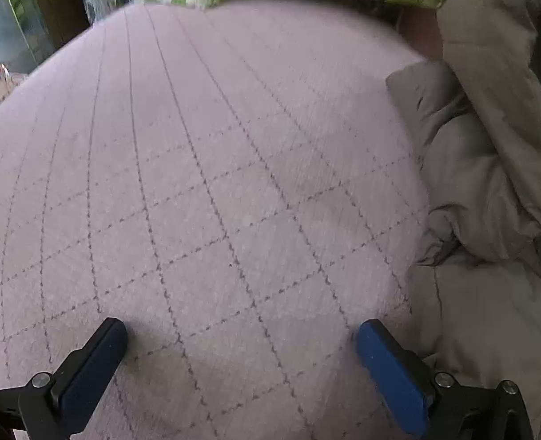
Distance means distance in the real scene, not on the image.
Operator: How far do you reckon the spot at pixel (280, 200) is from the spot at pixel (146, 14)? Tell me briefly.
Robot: Straight line: 400 mm.
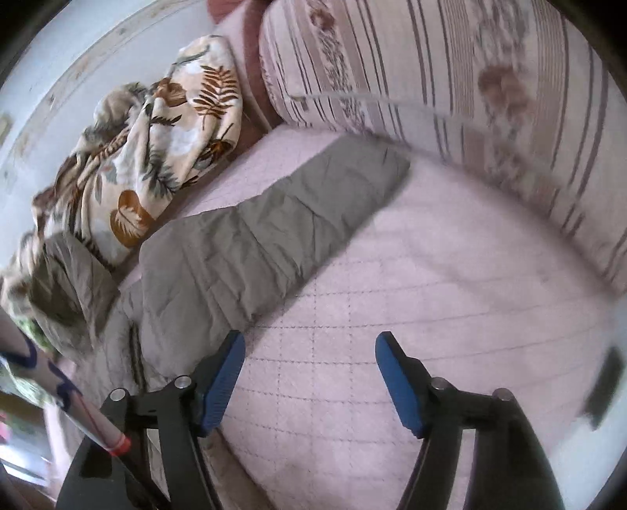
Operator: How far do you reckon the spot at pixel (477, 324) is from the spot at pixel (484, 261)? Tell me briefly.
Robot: Straight line: 64 mm.
